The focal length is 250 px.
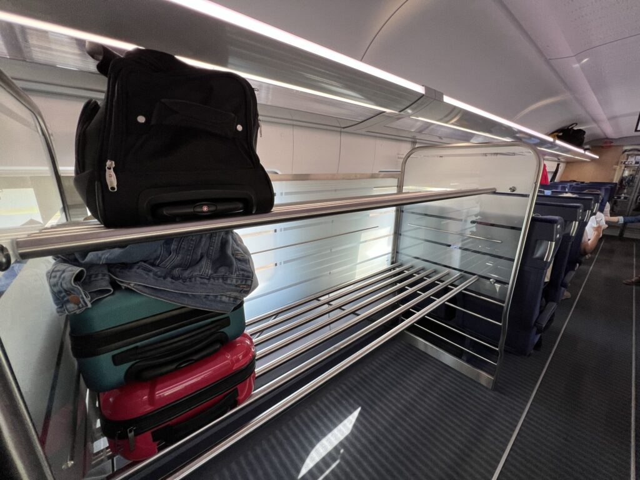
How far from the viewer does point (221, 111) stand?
26.5 inches

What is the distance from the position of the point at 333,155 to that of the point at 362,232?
0.97 metres

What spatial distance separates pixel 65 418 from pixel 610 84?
5.19 m

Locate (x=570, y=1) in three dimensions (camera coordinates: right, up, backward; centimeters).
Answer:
(148, 140, -148)

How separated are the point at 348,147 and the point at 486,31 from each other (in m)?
1.30

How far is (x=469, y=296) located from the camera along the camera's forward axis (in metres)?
2.29

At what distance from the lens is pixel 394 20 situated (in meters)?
1.47

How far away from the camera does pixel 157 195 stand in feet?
1.90

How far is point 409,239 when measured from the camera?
259 centimetres

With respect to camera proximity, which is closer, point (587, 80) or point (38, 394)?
point (38, 394)

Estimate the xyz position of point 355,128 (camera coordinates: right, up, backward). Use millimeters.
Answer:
(343, 1064, -2395)

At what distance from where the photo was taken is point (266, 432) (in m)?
1.63

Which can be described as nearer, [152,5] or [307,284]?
[152,5]

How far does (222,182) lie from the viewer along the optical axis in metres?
0.66

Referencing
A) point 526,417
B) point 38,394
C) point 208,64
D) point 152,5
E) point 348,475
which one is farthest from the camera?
point 526,417

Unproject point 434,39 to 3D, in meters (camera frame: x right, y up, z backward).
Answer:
(0.77, 1.36, -1.70)

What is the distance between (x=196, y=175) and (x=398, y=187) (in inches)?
87.0

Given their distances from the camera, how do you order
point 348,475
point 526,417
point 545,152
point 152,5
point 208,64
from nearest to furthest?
point 152,5 < point 208,64 < point 348,475 < point 526,417 < point 545,152

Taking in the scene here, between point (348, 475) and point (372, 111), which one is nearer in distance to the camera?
point (348, 475)

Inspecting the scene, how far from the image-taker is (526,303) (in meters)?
2.06

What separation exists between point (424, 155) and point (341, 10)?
1.37 m

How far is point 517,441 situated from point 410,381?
0.70m

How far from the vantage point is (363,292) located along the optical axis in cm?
192
